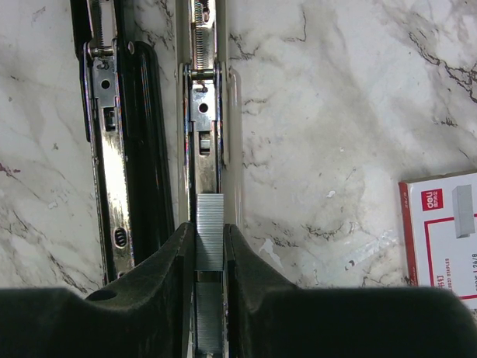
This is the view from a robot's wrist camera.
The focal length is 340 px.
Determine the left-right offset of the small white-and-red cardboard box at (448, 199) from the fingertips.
Something like 11.5 centimeters to the right.
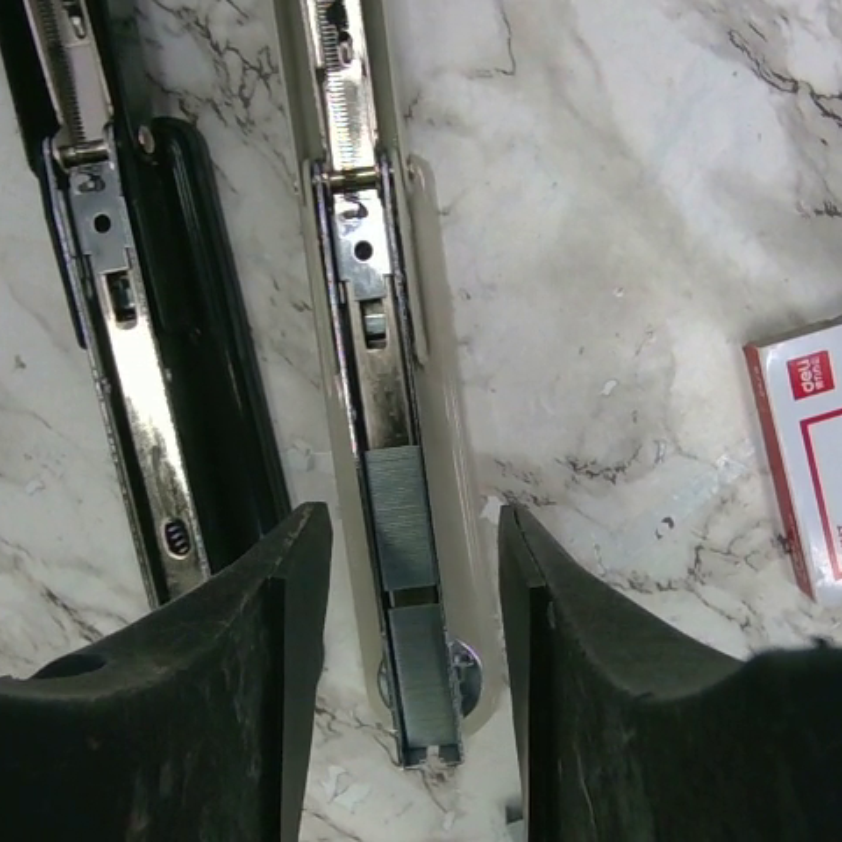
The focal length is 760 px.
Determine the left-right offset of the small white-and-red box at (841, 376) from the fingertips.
Something like 10.0 centimeters to the right.
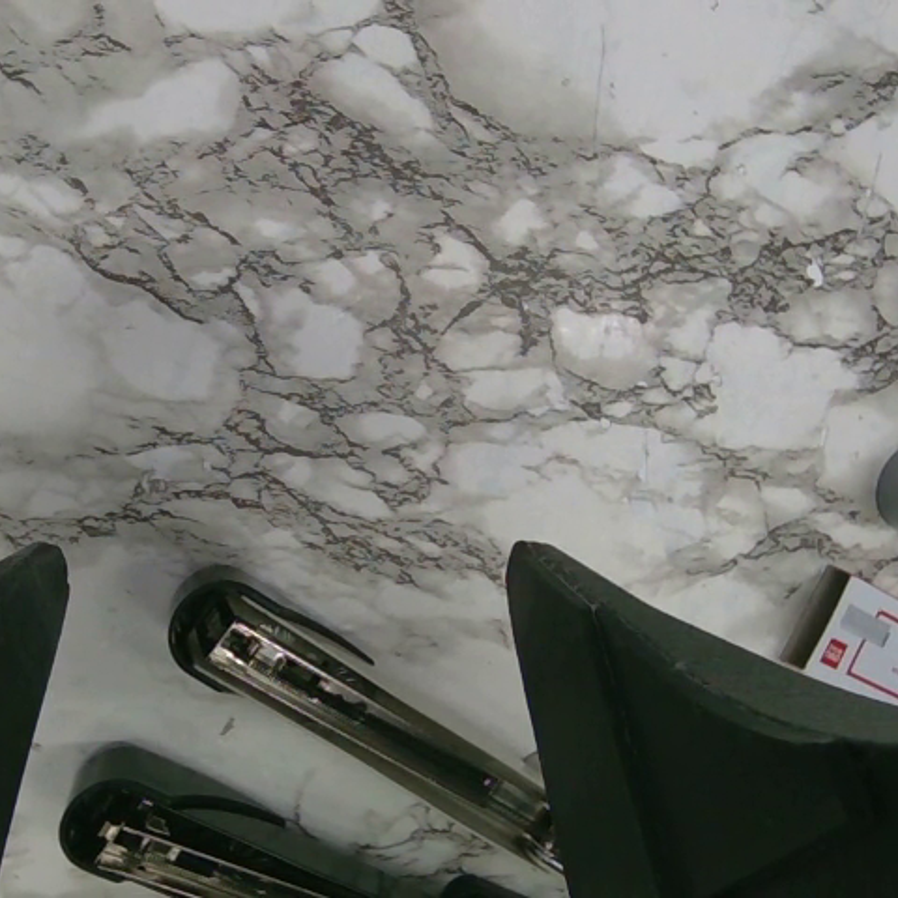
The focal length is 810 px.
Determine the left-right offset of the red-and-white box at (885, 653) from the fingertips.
Something like 21.4 centimeters to the right.
